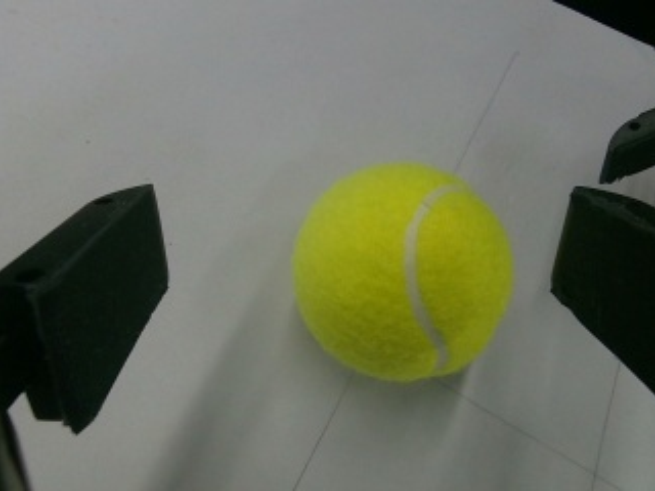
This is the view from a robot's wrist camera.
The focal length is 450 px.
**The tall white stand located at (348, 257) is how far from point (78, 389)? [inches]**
Not in this picture

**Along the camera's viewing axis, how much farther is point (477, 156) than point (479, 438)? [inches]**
2.1 inches

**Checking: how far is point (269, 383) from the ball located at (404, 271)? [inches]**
2.8 inches

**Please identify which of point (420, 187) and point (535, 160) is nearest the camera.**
Point (420, 187)

